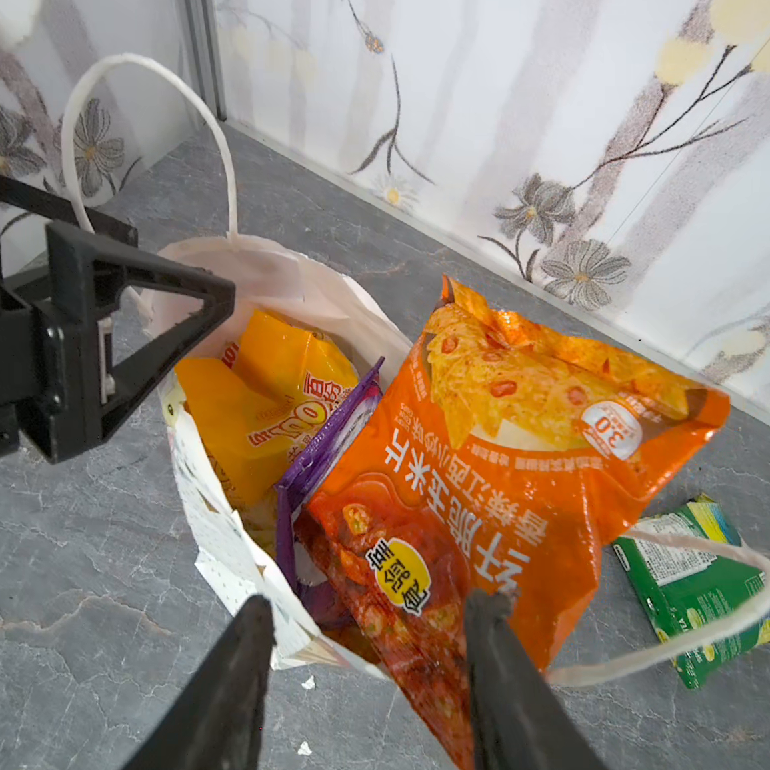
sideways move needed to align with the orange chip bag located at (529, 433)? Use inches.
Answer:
2.3 in right.
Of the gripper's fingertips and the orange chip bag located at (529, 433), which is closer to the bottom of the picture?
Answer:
The gripper's fingertips are closer to the bottom edge than the orange chip bag located at (529, 433).
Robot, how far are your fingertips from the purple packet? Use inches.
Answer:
approx 5.5 in
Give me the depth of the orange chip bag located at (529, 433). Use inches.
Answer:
It's about 6.2 in away.
